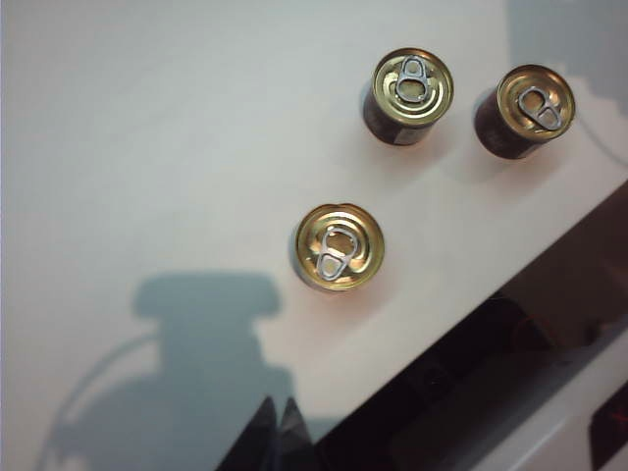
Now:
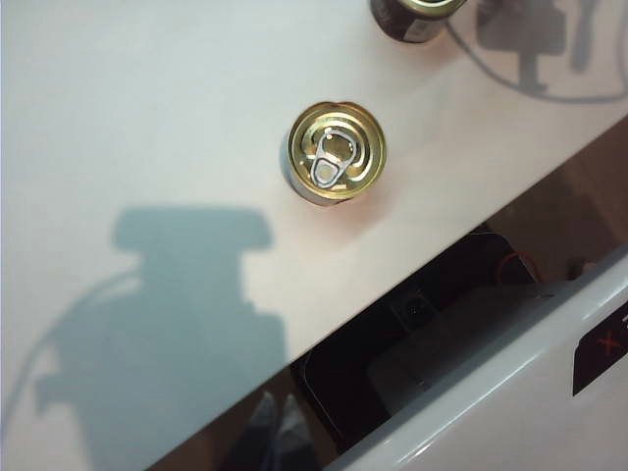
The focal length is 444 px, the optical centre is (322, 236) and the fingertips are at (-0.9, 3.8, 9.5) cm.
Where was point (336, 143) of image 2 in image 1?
[338, 239]
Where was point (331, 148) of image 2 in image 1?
[334, 244]
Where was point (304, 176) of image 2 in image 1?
[311, 270]
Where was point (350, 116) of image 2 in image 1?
[350, 215]
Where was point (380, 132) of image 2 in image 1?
[378, 229]
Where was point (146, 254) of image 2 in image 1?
[163, 321]
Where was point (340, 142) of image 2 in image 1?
[343, 238]
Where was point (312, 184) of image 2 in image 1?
[318, 278]
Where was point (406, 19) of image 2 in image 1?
[394, 128]
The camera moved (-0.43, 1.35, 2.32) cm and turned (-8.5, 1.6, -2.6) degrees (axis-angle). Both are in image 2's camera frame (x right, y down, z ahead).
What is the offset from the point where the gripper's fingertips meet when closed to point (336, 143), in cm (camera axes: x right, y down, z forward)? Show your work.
In image 1: (338, 239)
Lens distortion: small
Without the rotation = (338, 239) rotated by (8.5, -1.6, 2.6) degrees = (327, 173)
Disparity in y = 173 − 143 = 30 px
Pixels from centre = 173 − 236 = -63 px
Depth = (focal length × move down − pixels from centre × move ahead) / disparity = (444 × 1.35 − (-63) × 2.32) / 30 = (599.4 − (-146.16)) / 30 = 745.56 / 30 = 24.9 cm
Right of the camera = (x − centre x) × depth / focal length = (336 − 322) × 24.9 / 444 = 0.8 cm
Down from the camera = (y − centre y) × depth / focal length = (143 − 236) × 24.9 / 444 = -5.2 cm
From the fingertips = (right, down, depth) − fingertips = (0.8, -5.2, 24.9) − (-0.9, 3.8, 9.5) = (1.7, -9.0, 15.4) cm
If I closed now, would that point be between the fingertips? no
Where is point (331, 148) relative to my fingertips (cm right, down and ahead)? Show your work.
In image 1: (334, 244)
Lens distortion: small
Without the rotation = (334, 244) rotated by (8.5, -1.6, 2.6) degrees = (323, 178)
Disparity in y = 178 − 148 = 30 px
Pixels from centre = 178 − 236 = -58 px
Depth = (focal length × move down − pixels from centre × move ahead) / disparity = (444 × 1.35 − (-58) × 2.32) / 30 = (599.4 − (-134.56)) / 30 = 733.96 / 30 = 24.5 cm
Right of the camera = (x − centre x) × depth / focal length = (331 − 322) × 24.5 / 444 = 0.5 cm
Down from the camera = (y − centre y) × depth / focal length = (148 − 236) × 24.5 / 444 = -4.9 cm
From the fingertips = (right, down, depth) − fingertips = (0.5, -4.9, 24.5) − (-0.9, 3.8, 9.5) = (1.4, -8.7, 15.0) cm
If I closed now, would that point be between the fingertips? no
